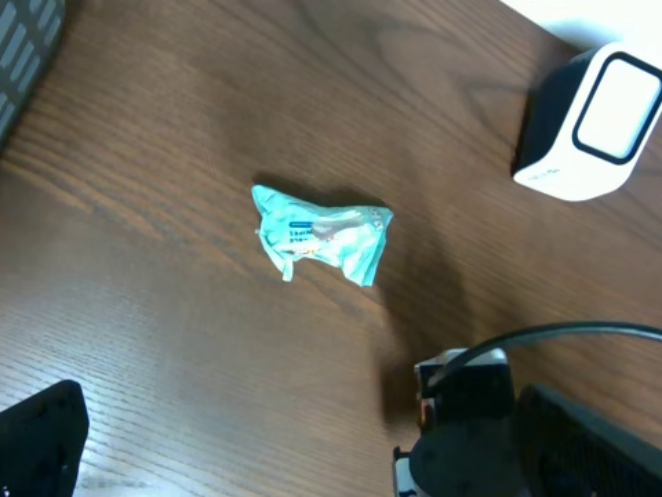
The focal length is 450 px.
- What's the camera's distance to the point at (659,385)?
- Depth: 52.5 centimeters.
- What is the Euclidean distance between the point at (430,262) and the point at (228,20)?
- They're about 28.2 centimeters apart.
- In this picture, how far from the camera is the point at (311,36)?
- 39.8 centimeters.
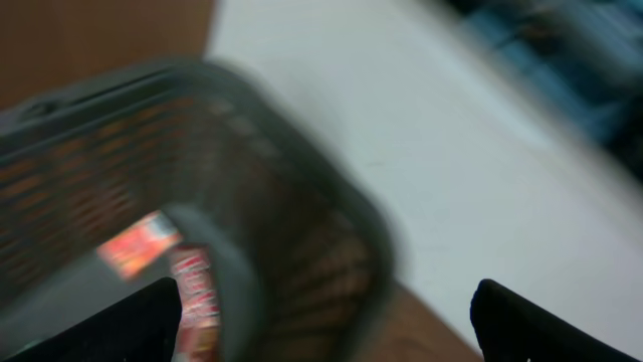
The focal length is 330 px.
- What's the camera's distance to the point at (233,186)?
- Depth: 40.3 centimeters.
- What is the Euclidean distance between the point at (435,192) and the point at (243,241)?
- They're about 27.9 centimeters apart.
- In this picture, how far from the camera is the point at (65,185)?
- 30.2 centimeters.
